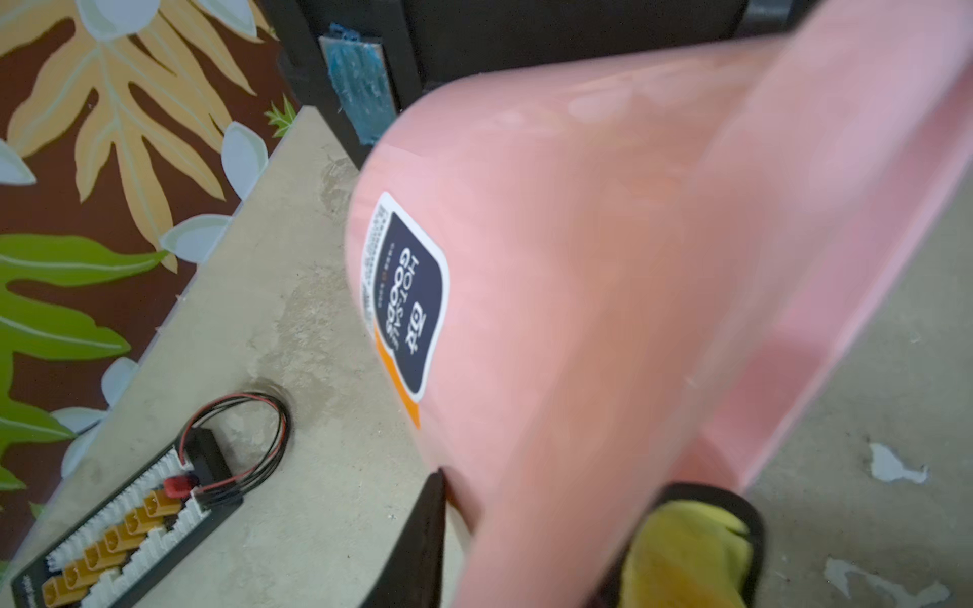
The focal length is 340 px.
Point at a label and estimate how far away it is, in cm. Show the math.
Position in the image: (403, 262)
Opposite edges: (405, 212), (405, 404)
Span in pixels = 404 - 212 = 192 px
Physical span ~ 5.3 cm
Distance from the camera = focal length * physical span / span in pixels = 340 * 5.3 / 192 = 9.4 cm
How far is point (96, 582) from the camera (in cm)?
22.6
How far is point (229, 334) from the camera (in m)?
0.303
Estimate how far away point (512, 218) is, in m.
0.072
